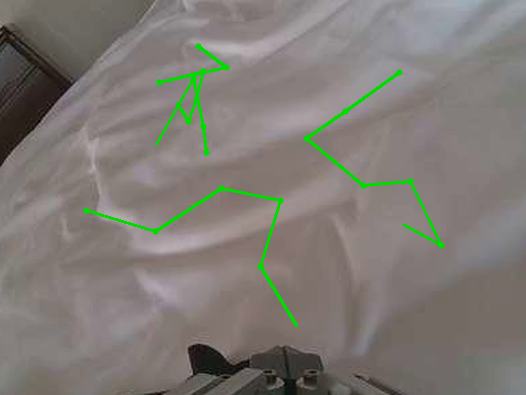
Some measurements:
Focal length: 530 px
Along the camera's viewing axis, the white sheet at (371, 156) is 28 cm out.
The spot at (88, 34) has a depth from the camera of 317 cm.
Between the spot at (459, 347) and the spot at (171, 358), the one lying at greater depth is the spot at (171, 358).
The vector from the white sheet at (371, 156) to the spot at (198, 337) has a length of 14 cm.
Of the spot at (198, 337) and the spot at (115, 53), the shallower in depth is the spot at (198, 337).
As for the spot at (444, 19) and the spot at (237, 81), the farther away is the spot at (237, 81).
